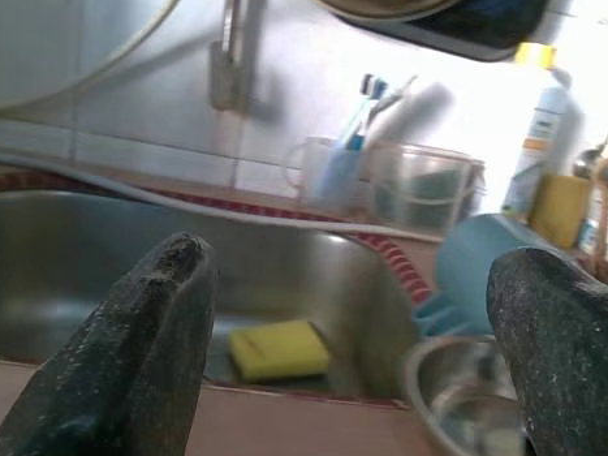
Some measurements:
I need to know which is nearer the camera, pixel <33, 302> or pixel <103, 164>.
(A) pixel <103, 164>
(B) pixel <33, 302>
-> (B) pixel <33, 302>
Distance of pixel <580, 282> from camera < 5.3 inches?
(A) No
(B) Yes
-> (B) Yes
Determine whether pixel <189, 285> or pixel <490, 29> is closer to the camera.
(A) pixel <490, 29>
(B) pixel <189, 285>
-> (B) pixel <189, 285>
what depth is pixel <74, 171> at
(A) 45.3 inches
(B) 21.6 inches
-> (B) 21.6 inches
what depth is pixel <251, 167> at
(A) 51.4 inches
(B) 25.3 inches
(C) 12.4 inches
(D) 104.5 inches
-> (B) 25.3 inches
